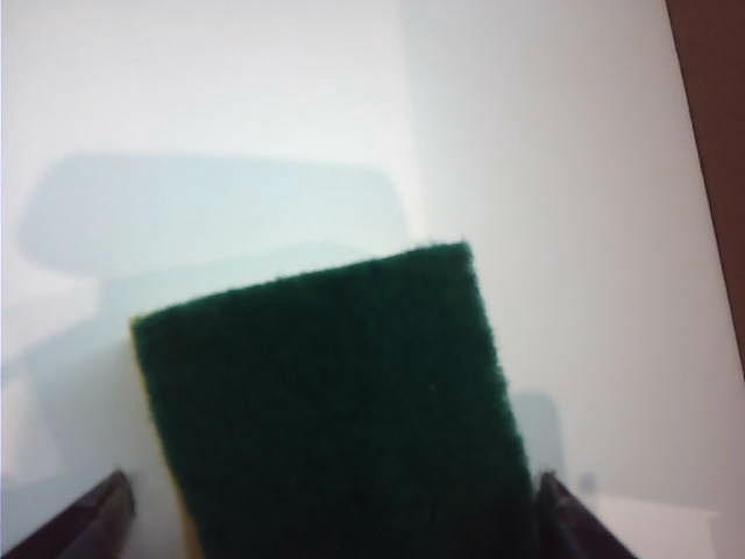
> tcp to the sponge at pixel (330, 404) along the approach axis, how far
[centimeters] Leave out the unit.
0.7
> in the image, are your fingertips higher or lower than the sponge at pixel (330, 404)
Lower
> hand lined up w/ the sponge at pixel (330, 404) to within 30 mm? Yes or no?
Yes
